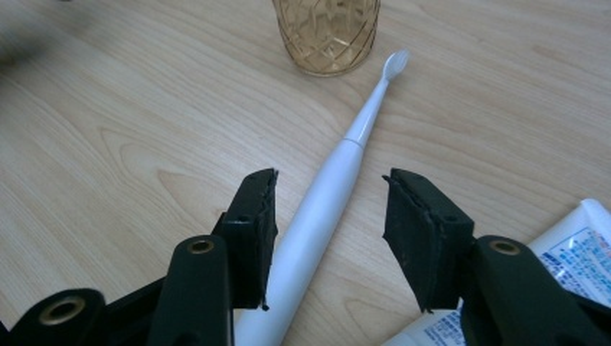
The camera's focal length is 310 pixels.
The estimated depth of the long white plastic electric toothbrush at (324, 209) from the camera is 17.9 centimetres.
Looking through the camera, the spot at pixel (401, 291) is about 17.2 centimetres away.
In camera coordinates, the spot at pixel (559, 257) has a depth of 16.1 centimetres.
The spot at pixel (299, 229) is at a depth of 17.5 centimetres.
